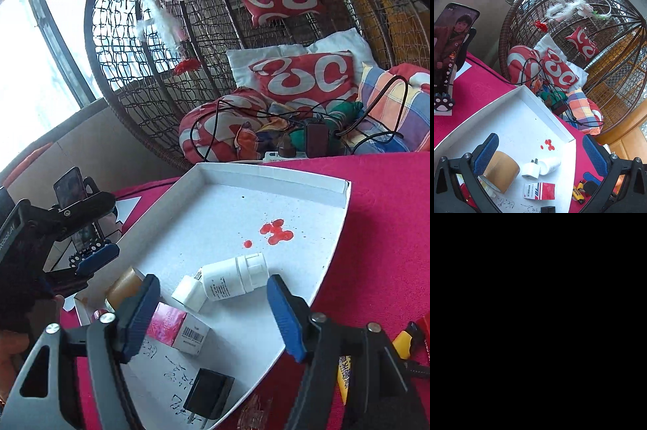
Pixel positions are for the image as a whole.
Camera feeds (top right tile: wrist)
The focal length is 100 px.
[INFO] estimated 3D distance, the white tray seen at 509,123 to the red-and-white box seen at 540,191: 16 centimetres
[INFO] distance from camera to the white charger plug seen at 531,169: 16 centimetres
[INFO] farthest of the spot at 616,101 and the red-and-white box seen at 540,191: the spot at 616,101
